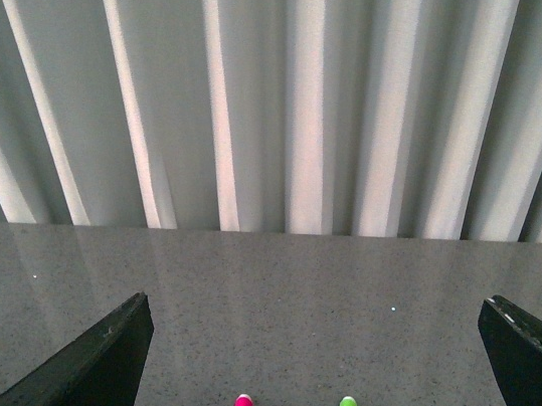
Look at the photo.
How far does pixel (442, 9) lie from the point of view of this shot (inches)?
20.3 in.
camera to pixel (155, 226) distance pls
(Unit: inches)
26.9 in.
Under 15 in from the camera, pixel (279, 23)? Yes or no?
No.
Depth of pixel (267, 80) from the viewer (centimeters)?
58.3 cm.
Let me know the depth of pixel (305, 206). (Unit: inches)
25.3 in.
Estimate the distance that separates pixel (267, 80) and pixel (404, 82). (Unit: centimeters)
19.0 cm.
